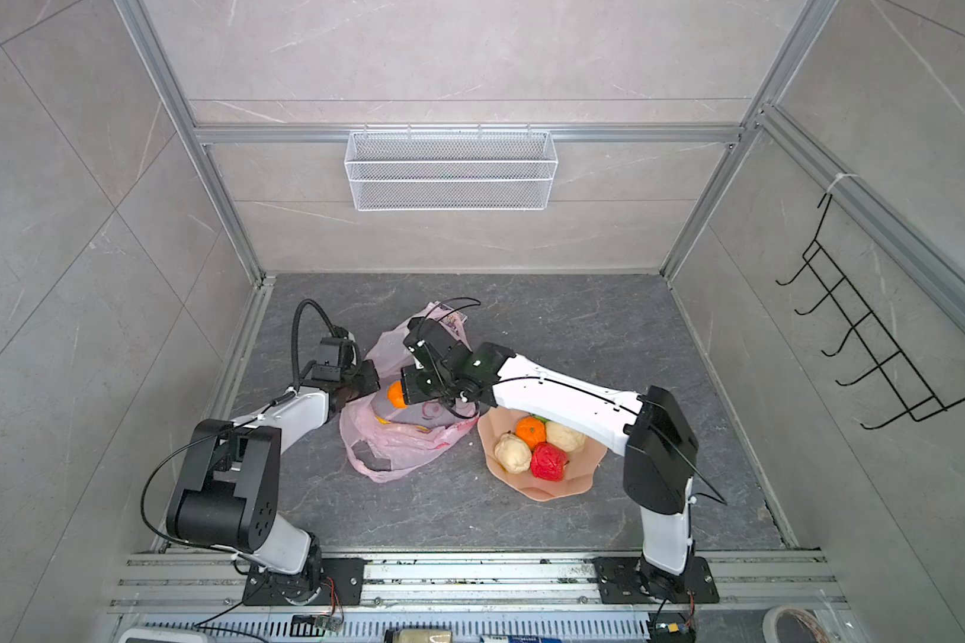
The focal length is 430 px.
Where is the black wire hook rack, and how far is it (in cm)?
(919, 399), 59.4 cm
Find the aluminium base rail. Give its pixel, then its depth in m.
(790, 597), 0.746 m
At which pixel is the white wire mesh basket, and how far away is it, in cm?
(409, 159), 93.8 cm
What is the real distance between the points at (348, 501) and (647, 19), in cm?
106.3
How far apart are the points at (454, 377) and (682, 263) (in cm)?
91.4
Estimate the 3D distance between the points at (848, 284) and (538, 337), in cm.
58.4
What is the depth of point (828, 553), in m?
0.778
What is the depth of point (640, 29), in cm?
80.1
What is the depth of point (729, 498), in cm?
84.7
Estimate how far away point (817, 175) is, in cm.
75.2
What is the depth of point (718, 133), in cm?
94.3
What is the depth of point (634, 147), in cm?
98.0
